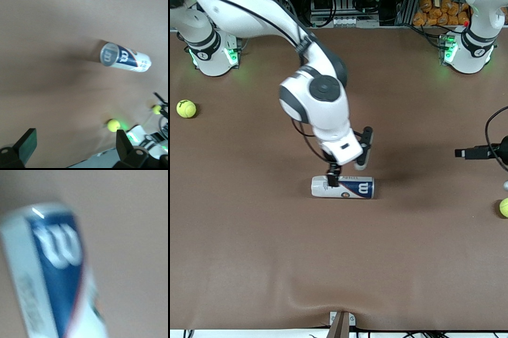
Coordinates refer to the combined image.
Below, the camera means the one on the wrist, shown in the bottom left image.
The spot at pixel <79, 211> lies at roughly 33.4 cm from the camera.
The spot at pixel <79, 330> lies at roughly 25.8 cm from the camera.
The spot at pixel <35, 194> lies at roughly 33.2 cm from the camera.
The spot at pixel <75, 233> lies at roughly 27.8 cm from the camera.
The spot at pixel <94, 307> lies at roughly 27.6 cm from the camera.
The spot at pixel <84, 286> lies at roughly 27.0 cm from the camera.
